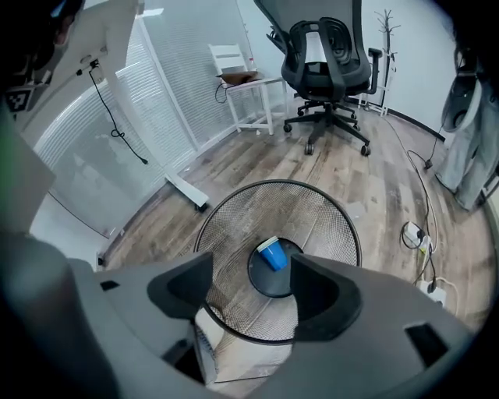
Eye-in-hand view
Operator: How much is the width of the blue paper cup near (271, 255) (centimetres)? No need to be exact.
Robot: 6
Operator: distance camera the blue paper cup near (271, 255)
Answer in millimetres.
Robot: 322
